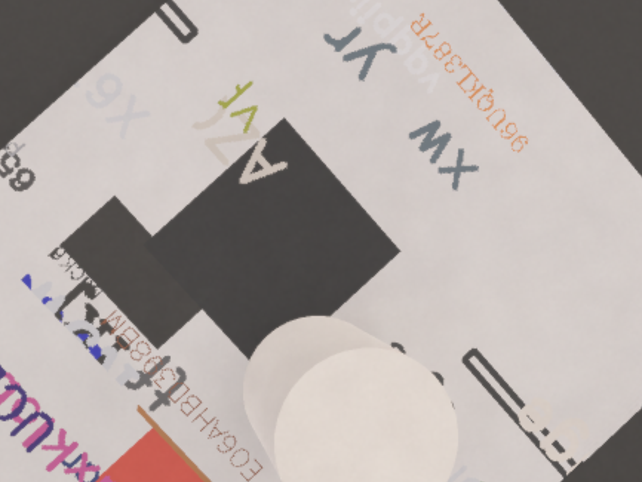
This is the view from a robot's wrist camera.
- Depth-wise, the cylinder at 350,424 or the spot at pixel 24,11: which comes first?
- Looks like the cylinder at 350,424.
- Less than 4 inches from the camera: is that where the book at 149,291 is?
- no
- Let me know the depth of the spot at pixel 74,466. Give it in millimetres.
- It's about 225 millimetres away.
